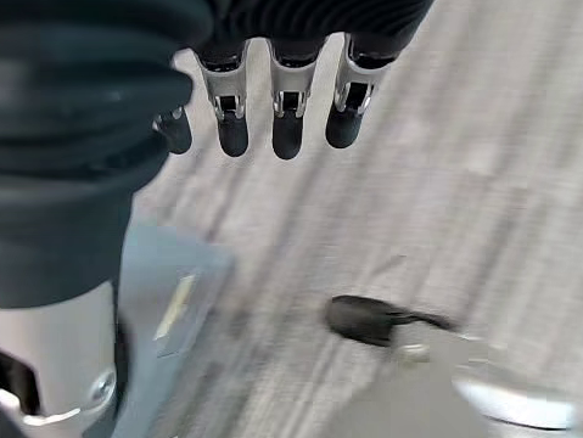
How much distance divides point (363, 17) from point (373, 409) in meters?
0.159

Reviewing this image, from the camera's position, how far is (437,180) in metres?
0.624

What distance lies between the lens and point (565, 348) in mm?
558

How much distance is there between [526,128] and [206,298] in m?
0.537

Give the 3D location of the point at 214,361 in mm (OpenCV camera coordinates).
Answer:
(-126, 235, 607)

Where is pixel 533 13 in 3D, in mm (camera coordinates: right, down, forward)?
(373, -317, 660)

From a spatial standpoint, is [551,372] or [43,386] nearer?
[43,386]

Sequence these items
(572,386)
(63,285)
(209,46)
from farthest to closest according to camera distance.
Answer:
(572,386) > (209,46) > (63,285)

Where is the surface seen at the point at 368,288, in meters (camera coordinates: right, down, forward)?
(0.117, 0.109, 0.600)

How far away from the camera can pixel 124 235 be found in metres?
0.064

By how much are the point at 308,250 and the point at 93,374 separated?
1.840ft

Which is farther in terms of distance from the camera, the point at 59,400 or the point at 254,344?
the point at 254,344

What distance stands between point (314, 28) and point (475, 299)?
580 millimetres

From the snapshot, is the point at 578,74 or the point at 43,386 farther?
the point at 578,74

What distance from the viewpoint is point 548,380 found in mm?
551

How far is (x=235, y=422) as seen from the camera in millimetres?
583

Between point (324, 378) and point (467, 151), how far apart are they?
41.1cm

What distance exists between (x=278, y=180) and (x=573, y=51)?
483mm

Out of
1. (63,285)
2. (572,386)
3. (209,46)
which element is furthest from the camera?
(572,386)

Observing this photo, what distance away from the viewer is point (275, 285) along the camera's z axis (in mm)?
619

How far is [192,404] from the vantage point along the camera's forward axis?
1.958ft

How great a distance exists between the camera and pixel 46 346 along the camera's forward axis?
5.9cm

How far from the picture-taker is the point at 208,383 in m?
0.601
